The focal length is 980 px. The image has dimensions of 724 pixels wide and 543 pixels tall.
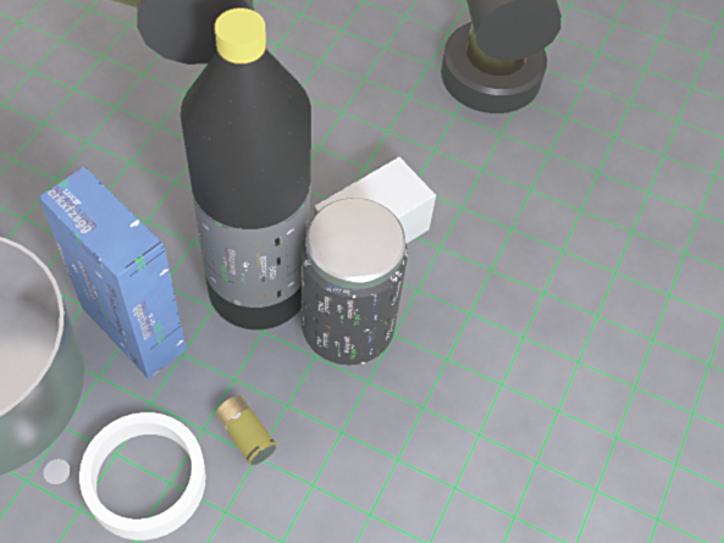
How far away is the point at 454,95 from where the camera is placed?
3.169ft

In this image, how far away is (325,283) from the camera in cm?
71.5

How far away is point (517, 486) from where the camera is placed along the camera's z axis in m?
0.77

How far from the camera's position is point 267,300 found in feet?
2.59

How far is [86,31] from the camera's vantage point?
99.5 cm

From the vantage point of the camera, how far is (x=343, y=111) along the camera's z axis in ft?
3.14

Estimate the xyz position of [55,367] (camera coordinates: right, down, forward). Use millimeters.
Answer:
(-224, 71, 711)

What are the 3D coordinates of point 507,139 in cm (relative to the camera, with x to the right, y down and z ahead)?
(14.0, -12.8, 95.0)

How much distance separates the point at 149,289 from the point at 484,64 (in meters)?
0.42

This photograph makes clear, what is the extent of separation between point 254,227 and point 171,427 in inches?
7.01

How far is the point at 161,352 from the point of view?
2.572 ft

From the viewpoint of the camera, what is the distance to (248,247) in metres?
0.72

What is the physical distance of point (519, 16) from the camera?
0.86 m

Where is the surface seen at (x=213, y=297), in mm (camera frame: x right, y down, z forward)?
(-125, 21, 818)
